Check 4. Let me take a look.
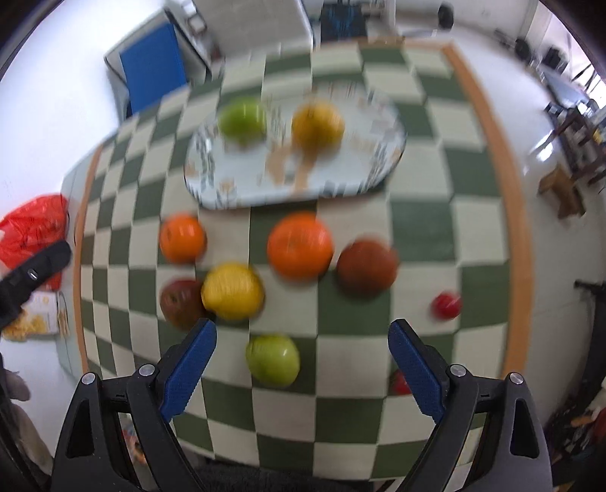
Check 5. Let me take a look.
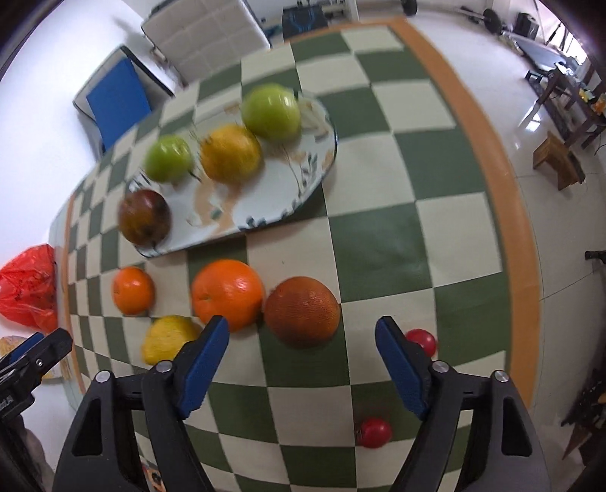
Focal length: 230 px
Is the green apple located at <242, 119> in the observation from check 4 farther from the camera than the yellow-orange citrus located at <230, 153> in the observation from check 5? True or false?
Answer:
True.
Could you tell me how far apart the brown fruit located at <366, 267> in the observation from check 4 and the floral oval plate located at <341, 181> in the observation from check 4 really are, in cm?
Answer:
10.2 cm.
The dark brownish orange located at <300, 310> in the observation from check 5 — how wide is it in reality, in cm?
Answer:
5.3 cm.
